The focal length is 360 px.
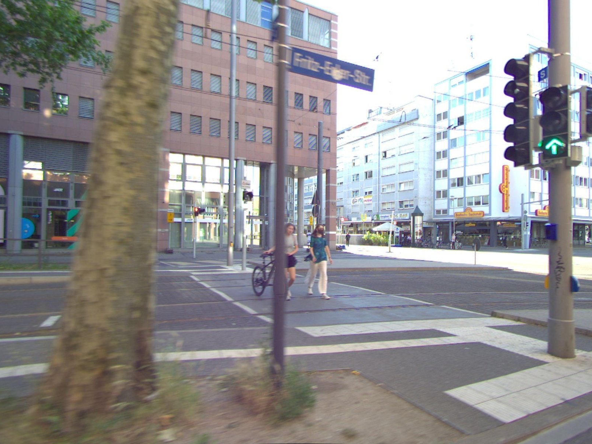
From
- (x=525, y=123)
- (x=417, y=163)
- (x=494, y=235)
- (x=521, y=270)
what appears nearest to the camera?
(x=525, y=123)

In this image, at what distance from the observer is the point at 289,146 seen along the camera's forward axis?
98.4 feet

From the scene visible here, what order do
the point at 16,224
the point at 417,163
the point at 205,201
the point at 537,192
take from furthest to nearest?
the point at 417,163, the point at 537,192, the point at 205,201, the point at 16,224

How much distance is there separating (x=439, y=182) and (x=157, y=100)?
56.6 metres

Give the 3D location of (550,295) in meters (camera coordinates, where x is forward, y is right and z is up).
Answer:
(4.40, 3.12, -0.86)

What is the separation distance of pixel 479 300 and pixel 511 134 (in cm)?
436

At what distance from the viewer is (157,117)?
2916 mm

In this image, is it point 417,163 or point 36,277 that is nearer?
point 36,277

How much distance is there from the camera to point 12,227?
21.6 m

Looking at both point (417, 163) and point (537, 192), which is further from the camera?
point (417, 163)

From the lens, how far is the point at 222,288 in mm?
9244

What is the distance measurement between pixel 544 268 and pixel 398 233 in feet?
180

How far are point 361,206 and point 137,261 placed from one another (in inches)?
2549

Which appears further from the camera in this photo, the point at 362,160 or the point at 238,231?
the point at 362,160

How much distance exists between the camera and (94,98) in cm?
267

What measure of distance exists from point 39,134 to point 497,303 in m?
25.3

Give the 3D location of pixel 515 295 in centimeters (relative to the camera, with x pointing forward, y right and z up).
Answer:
(858, 524, -168)

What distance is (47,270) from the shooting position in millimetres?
11202

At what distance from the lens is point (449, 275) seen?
1234cm

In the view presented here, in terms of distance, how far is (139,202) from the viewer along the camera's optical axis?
276 centimetres

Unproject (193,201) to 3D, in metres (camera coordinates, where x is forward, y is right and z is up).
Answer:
(23.33, -6.53, 1.28)

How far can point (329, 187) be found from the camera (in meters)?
31.8

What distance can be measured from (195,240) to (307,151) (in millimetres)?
11611
